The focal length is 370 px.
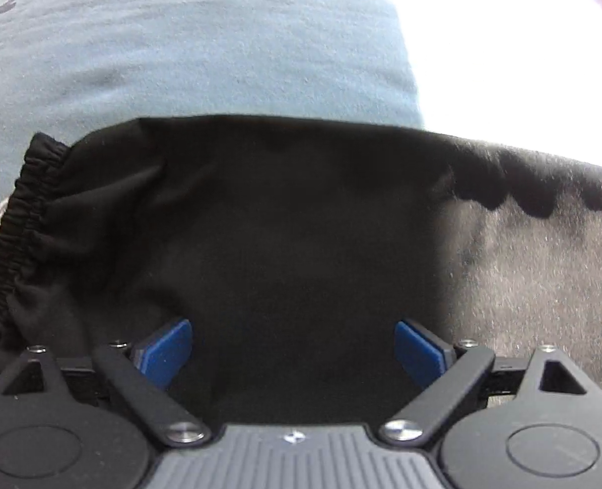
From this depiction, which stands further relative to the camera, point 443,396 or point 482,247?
point 482,247

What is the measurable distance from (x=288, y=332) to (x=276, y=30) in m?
0.243

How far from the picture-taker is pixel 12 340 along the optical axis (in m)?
0.162

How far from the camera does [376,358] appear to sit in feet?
0.633

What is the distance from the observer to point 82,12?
0.278 meters

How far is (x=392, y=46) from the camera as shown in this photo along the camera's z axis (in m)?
0.281

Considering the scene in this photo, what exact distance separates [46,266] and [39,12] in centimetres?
33.0

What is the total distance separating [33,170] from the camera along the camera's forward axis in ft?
0.586

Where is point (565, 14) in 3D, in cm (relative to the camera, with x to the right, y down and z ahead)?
(40.3, -34.2, 36.8)

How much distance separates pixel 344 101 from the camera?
254 millimetres

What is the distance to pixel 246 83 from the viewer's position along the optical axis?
25.4 cm

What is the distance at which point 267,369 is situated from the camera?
188 millimetres

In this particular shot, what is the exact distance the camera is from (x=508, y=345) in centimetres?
19.6

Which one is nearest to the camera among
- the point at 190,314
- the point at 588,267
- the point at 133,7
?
the point at 190,314

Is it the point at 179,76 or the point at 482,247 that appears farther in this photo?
the point at 179,76

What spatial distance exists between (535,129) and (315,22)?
217 millimetres

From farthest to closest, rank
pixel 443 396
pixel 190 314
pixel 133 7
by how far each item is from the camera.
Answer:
1. pixel 133 7
2. pixel 190 314
3. pixel 443 396

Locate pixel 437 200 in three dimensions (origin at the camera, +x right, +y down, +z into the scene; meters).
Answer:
(0.088, -0.028, 0.225)

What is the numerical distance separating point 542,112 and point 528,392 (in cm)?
31.5

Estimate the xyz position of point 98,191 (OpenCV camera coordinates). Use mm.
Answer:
(-115, -29, 187)

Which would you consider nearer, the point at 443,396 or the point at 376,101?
the point at 443,396

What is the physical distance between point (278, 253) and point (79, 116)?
0.190m

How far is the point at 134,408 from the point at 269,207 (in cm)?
15.9
